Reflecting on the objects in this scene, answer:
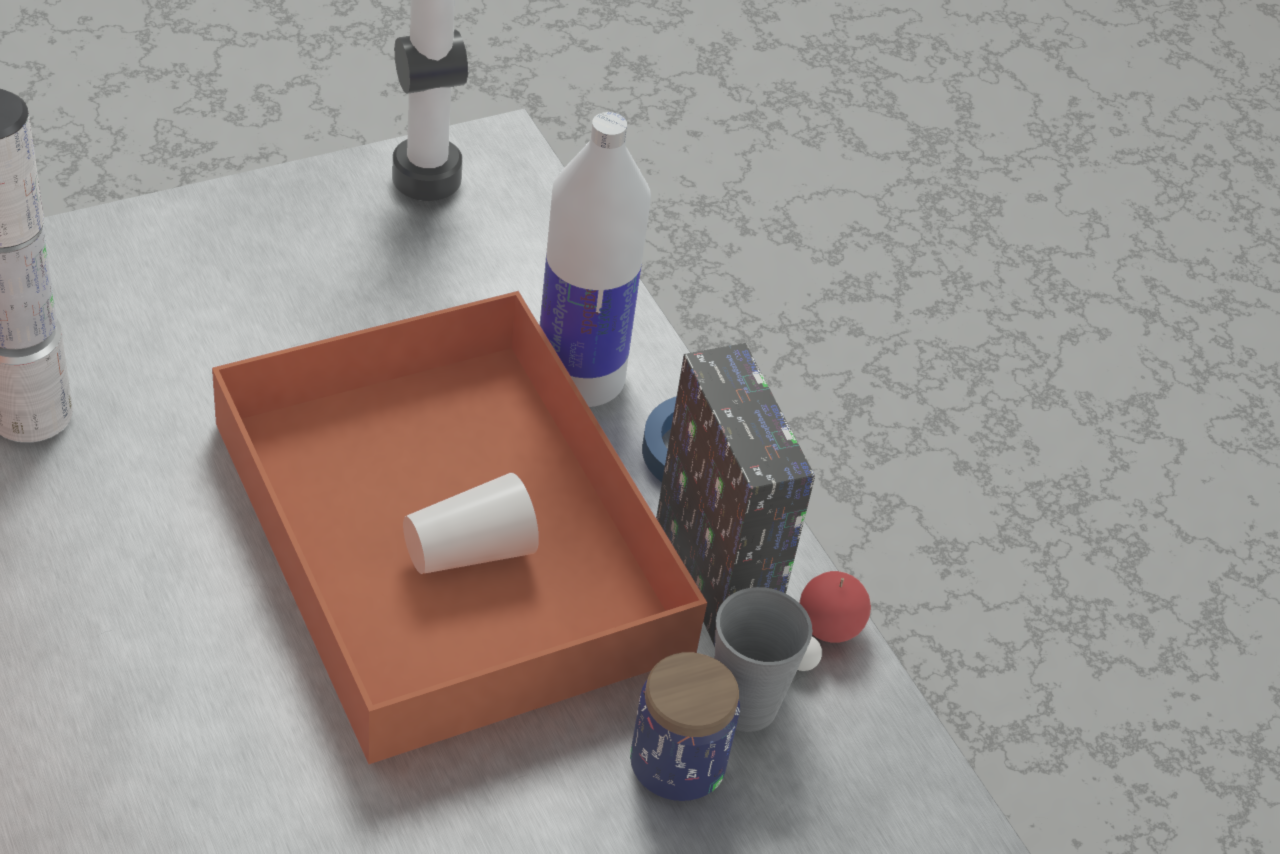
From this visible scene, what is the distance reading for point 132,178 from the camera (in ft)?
10.323

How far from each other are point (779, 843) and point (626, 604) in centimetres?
26.3

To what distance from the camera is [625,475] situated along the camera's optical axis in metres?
1.827

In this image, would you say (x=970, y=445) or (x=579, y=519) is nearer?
(x=579, y=519)

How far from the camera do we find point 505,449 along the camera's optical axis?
1.930m

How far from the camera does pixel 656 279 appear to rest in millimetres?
3114

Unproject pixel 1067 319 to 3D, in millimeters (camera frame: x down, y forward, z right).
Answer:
(-163, 3148, 648)

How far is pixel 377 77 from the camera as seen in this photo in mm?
3370

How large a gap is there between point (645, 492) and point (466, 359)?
23.0 centimetres

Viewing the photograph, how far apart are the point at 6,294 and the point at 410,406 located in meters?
0.389

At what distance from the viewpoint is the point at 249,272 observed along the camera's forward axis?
2.058m

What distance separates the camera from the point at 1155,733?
2639mm

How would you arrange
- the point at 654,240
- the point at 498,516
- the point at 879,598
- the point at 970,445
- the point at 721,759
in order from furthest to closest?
the point at 654,240, the point at 970,445, the point at 879,598, the point at 498,516, the point at 721,759

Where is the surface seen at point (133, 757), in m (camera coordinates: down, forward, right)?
(0.266, 1.669, -0.407)

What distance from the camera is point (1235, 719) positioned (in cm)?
266.7

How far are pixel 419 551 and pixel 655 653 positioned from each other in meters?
0.221

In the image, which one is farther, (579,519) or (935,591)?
(935,591)
